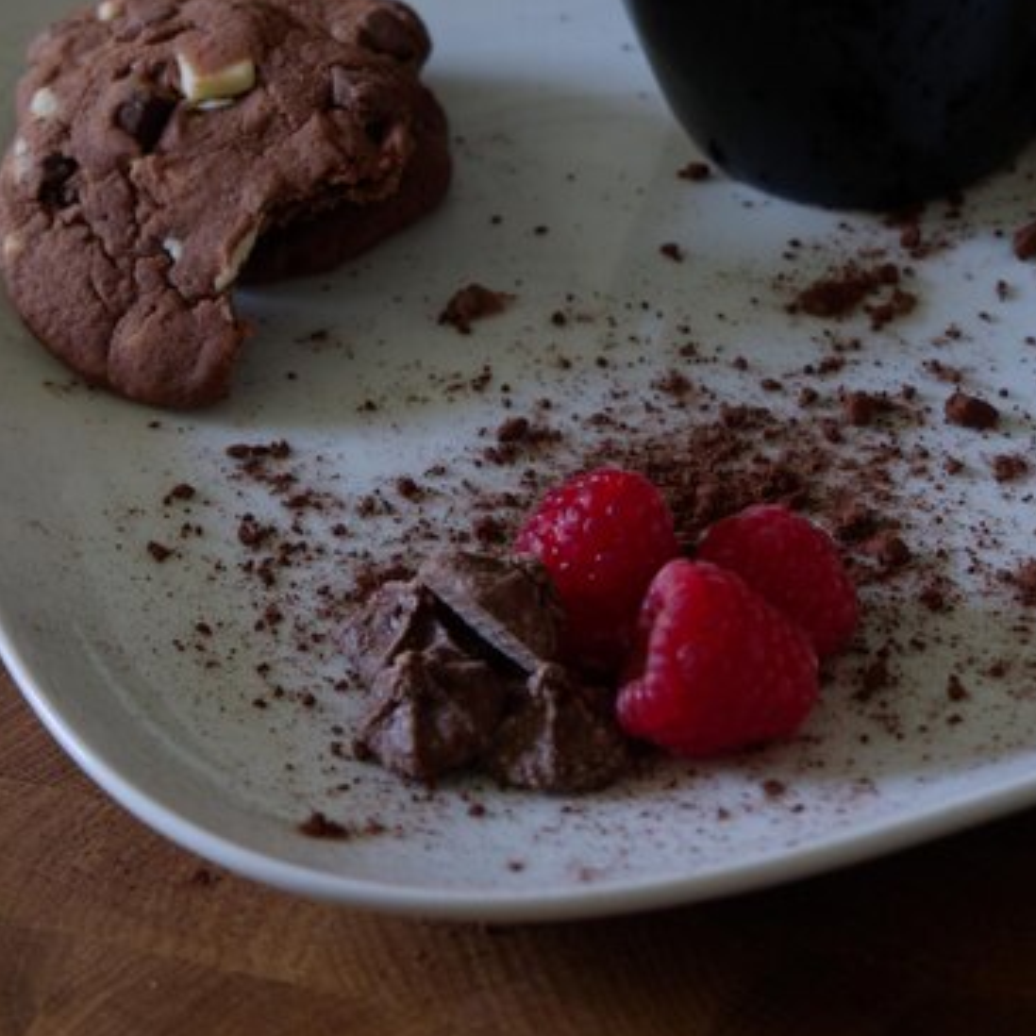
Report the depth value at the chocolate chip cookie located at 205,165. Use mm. 494 mm.
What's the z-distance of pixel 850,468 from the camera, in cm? 47.2 cm.
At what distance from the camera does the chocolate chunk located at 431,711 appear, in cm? 43.3 cm.
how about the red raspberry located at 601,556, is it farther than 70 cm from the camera Nope.
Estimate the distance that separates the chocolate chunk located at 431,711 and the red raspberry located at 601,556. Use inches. 1.1 in.
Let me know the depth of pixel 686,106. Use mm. 520 mm.
